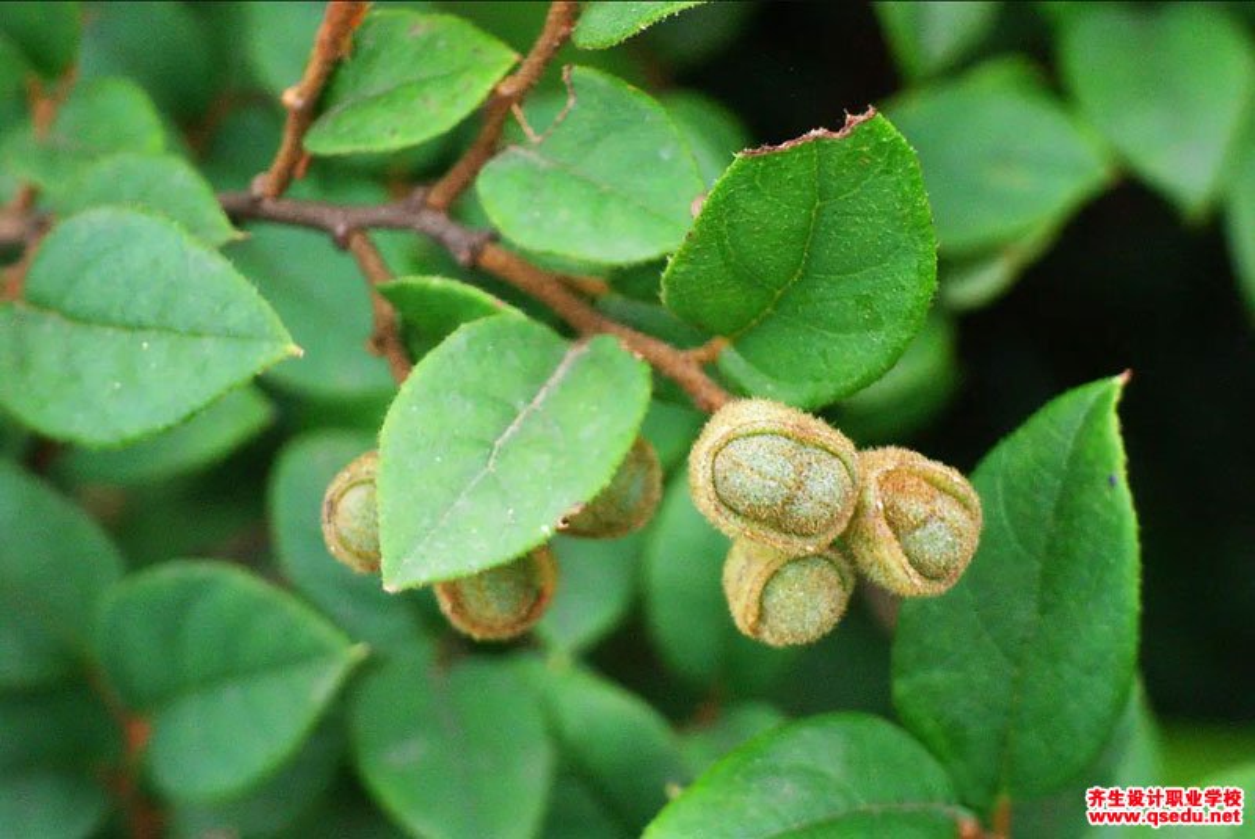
Question: Give the true size of the young leaf at (1031, 610) along its longest axis. Roughly is fine.
Answer: 2 cm

Question: What's the depth to the young leaf at (1031, 610)? Roughly is fine.
Answer: 11 cm

